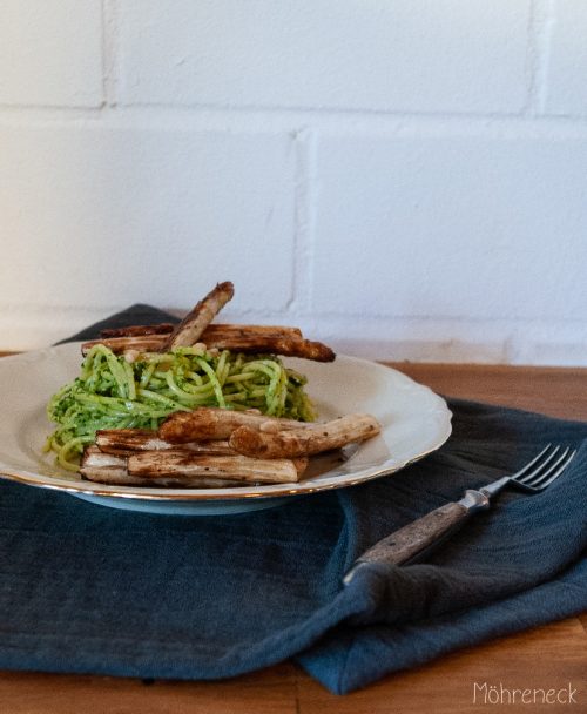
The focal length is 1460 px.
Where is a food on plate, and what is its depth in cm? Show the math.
Pixel: (194, 404)
Edges: (48, 409), (370, 416)
Span in pixels = √((370 - 48)² + (416 - 409)²) = 322 px
Physical span ≈ 17.5 cm
Depth = focal length · physical span / span in pixels = 1460 · 17.5 / 322 = 79.3 cm
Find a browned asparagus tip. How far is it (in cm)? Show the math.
Pixel: (200, 317)
Edges: (166, 351), (231, 283)
Span in pixels = √((231 - 166)² + (351 - 283)²) = 94 px
Physical span ≈ 5.3 cm
Depth = focal length · physical span / span in pixels = 1460 · 5.3 / 94 = 82.3 cm
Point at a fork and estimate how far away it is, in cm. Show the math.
Pixel: (460, 512)
Edges: (343, 578), (575, 451)
Span in pixels = √((575 - 343)² + (578 - 451)²) = 264 px
Physical span ≈ 12.9 cm
Depth = focal length · physical span / span in pixels = 1460 · 12.9 / 264 = 71.3 cm
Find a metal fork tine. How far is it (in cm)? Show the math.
Pixel: (555, 469)
Edges: (533, 487), (575, 451)
Span in pixels = √((575 - 533)² + (487 - 451)²) = 55 px
Physical span ≈ 3.1 cm
Depth = focal length · physical span / span in pixels = 1460 · 3.1 / 55 = 82.3 cm
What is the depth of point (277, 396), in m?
0.820
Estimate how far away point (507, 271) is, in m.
1.051
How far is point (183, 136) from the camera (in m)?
1.015
